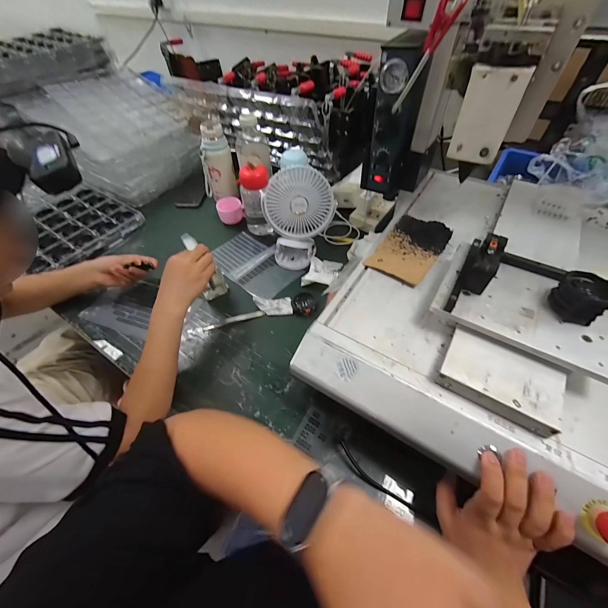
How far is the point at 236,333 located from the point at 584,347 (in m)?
0.521

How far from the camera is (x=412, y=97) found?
19.26 inches

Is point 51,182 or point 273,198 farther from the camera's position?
point 273,198

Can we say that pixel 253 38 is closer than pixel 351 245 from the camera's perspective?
No

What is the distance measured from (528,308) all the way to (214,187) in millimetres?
790

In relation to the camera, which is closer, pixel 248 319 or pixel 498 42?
pixel 498 42

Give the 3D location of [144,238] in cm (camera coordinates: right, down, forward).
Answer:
(-45.1, -18.6, 79.7)

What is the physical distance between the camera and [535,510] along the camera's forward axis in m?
0.269

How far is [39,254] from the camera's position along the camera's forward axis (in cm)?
71.0

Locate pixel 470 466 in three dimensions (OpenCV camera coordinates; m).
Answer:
(0.180, 0.176, 0.304)

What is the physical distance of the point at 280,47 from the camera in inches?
54.72

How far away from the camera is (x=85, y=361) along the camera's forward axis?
843mm

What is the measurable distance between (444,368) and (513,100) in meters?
0.299

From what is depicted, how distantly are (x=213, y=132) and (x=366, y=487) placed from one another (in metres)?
0.833

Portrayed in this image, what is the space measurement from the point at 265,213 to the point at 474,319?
1.520ft

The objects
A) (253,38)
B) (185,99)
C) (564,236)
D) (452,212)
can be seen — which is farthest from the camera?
(253,38)

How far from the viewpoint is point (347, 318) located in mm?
405

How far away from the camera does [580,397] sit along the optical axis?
32.4 cm

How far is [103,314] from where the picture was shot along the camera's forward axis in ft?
2.032

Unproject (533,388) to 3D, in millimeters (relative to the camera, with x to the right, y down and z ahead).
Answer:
(253, 93, 310)

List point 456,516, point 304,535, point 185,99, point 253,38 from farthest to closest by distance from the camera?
point 253,38 → point 185,99 → point 456,516 → point 304,535

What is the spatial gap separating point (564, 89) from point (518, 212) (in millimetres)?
512

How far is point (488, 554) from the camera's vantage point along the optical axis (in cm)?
28.8
